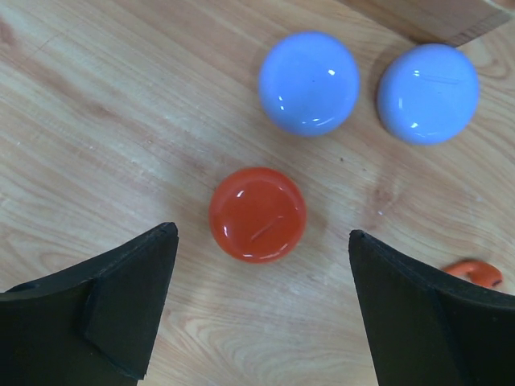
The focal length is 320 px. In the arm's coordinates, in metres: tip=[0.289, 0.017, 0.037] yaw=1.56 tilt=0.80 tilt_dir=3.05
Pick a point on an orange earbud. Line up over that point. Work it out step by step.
Orange earbud: pixel (481, 273)
Spot straight below the gripper: (260, 233)
Gap right in the image ≈ 0.129 m
Gap up in the image ≈ -0.026 m
Image right, in the arm's axes = (cos(yaw), sin(yaw)) = (cos(1.56), sin(1.56)) = (0.011, 1.000)
Image up, in the arm's axes = (-sin(yaw), cos(yaw)) = (-1.000, 0.011)
Move = gap right × image right + gap up × image up = 0.129 × (0.011, 1.000) + (-0.026) × (-1.000, 0.011) = (0.027, 0.129) m
Goal = tip + move = (0.289, 0.017) + (0.027, 0.129) = (0.316, 0.146) m
Distance to move = √(0.027² + 0.129²) = 0.132 m
Lined up before moving (within 0.02 m)? 0.132 ≥ 0.02, so no
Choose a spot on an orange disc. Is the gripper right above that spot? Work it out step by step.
Orange disc: pixel (258, 207)
Spot straight below the gripper: (260, 233)
Gap right in the image ≈ 0.000 m
Gap up in the image ≈ 0.013 m
Image right, in the arm's axes = (cos(yaw), sin(yaw)) = (cos(1.56), sin(1.56)) = (0.011, 1.000)
Image up, in the arm's axes = (-sin(yaw), cos(yaw)) = (-1.000, 0.011)
Move = gap right × image right + gap up × image up = 0.000 × (0.011, 1.000) + 0.013 × (-1.000, 0.011) = (-0.013, 0.000) m
Goal = tip + move = (0.289, 0.017) + (-0.013, 0.000) = (0.276, 0.017) m
Distance to move = √((-0.013)² + 0.000²) = 0.013 m
Lined up (within 0.02 m)? 0.013 < 0.02, so yes
